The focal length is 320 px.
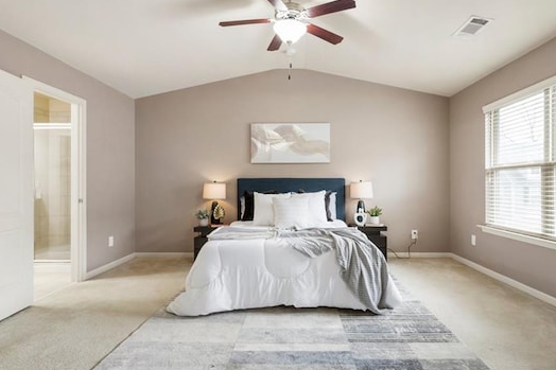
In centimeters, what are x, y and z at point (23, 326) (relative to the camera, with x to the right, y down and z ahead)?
(-203, 113, 259)

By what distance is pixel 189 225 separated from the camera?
5.00 m

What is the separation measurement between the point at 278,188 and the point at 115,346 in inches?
121

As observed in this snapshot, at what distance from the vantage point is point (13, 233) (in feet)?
9.33

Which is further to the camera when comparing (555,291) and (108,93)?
(108,93)

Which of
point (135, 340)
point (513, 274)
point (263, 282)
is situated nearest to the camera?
point (135, 340)

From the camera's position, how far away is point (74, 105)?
153 inches

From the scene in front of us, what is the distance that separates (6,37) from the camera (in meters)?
2.92

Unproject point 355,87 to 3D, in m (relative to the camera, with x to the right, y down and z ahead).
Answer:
(1.23, -1.52, 4.93)

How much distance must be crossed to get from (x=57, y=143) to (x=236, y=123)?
2.57 m

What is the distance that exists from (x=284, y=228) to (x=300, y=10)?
2.16m

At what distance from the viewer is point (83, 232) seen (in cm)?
391

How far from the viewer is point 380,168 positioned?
192 inches

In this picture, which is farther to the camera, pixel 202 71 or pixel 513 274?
pixel 202 71

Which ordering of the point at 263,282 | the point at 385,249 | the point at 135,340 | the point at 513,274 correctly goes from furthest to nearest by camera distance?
the point at 385,249
the point at 513,274
the point at 263,282
the point at 135,340

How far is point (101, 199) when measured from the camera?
167 inches

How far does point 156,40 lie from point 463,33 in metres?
3.14

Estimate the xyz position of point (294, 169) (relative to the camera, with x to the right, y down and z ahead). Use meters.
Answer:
(0.27, -0.24, 4.94)

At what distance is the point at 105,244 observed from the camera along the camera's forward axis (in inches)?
171

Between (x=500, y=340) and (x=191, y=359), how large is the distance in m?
2.13

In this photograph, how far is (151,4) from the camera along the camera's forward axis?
2.84m

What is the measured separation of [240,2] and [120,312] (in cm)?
299
